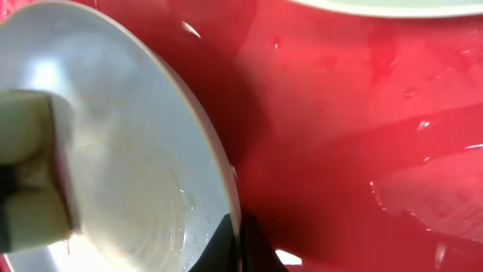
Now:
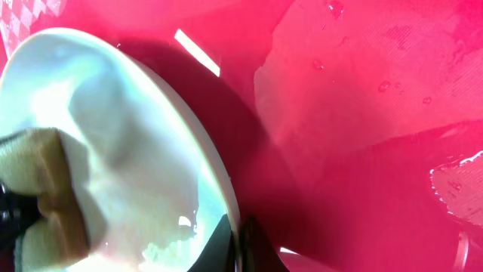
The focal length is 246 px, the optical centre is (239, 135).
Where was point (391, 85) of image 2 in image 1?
[326, 104]
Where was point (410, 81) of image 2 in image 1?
[341, 101]
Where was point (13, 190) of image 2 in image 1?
out of view
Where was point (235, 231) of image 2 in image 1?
on the gripper
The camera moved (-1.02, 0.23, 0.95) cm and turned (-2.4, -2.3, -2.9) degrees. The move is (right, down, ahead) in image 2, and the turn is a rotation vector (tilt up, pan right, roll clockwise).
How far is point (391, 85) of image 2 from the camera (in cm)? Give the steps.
Same point in image 1: (326, 104)
Lens distortion: small
Corrected for the turn = (326, 104) rotated by (2.4, 2.3, 2.9) degrees = (340, 98)
Shift in x = 340 − 391 = -51 px
Pixels from centre = 340 − 239 = 101 px
Depth = (focal length × move right − pixels from centre × move ahead) / shift = (246 × (-1.02) − 101 × 0.95) / (-51) = (-250.92 − 95.95) / (-51) = -346.87 / (-51) = 6.8 cm
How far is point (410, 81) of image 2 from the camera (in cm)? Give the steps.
Same point in image 1: (341, 101)
Lens distortion: small
Corrected for the turn = (341, 101) rotated by (2.4, 2.3, 2.9) degrees = (355, 95)
Shift in x = 355 − 410 = -55 px
Pixels from centre = 355 − 239 = 116 px
Depth = (focal length × move right − pixels from centre × move ahead) / shift = (246 × (-1.02) − 116 × 0.95) / (-55) = (-250.92 − 110.2) / (-55) = -361.12 / (-55) = 6.6 cm
